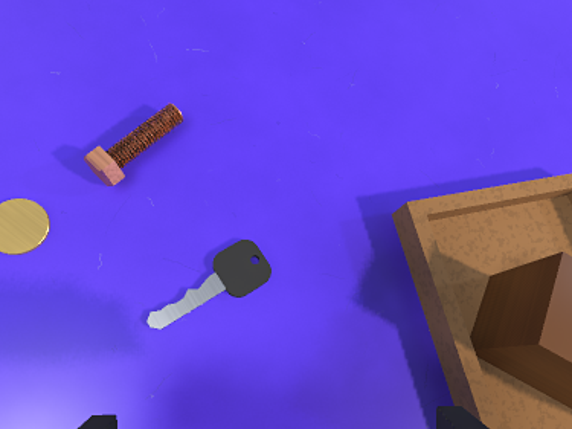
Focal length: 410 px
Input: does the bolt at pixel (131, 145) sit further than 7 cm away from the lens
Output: Yes
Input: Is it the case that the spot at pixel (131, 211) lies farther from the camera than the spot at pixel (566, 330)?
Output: Yes
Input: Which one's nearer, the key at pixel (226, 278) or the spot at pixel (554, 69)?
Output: The key at pixel (226, 278)
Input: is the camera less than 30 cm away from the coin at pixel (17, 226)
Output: Yes
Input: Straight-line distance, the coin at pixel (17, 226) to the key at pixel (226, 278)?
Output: About 9 cm
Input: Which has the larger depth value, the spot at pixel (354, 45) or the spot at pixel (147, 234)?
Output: The spot at pixel (354, 45)
